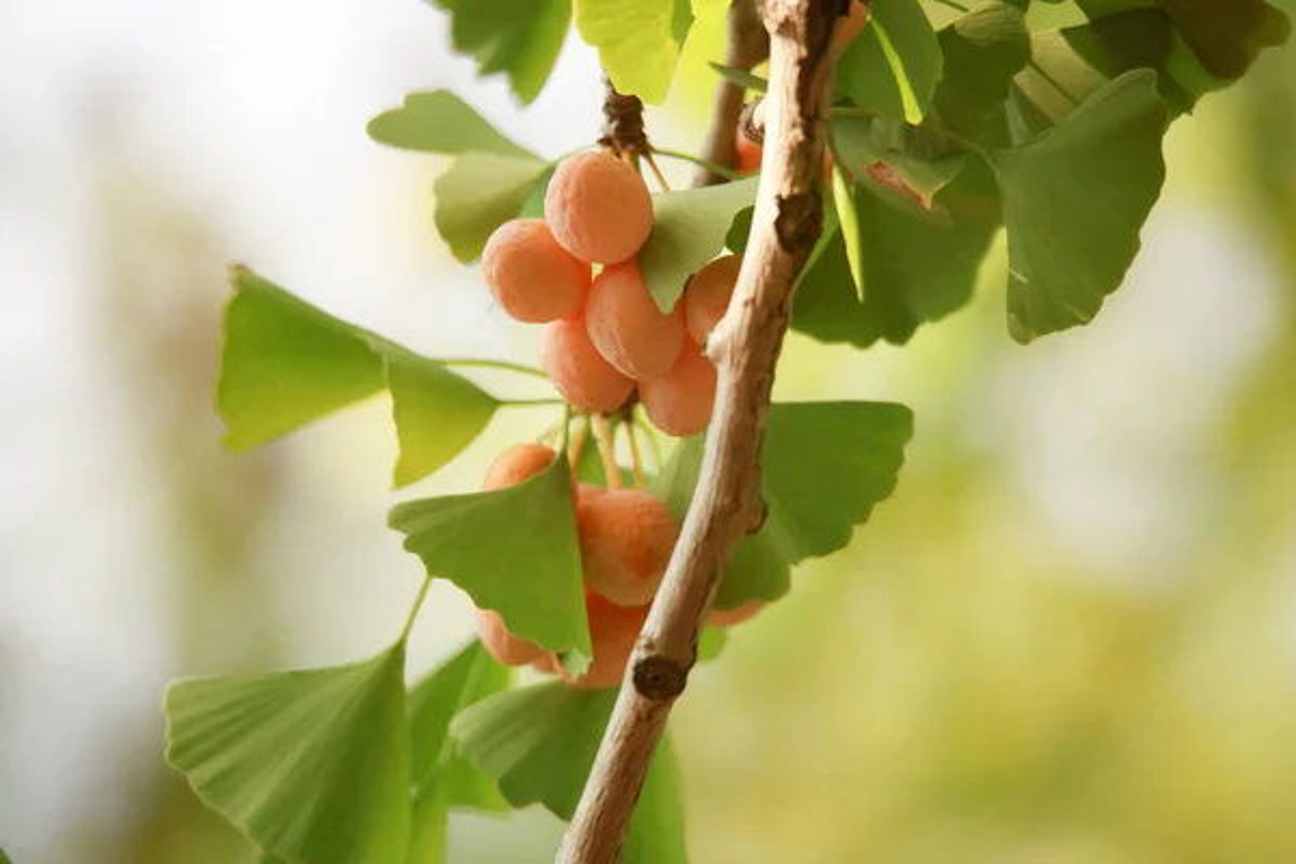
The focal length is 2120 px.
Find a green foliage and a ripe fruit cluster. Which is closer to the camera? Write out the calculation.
Green foliage: at (335, 376), depth ≈ 49.5 cm
Ripe fruit cluster: at (608, 299), depth ≈ 45.0 cm
Depths: 45.0 < 49.5
Closer to the camera: ripe fruit cluster
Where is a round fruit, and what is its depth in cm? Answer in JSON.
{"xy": [625, 543], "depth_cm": 46.8}
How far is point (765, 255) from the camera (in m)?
0.398
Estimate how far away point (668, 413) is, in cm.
46.9
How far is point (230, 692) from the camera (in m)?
0.493
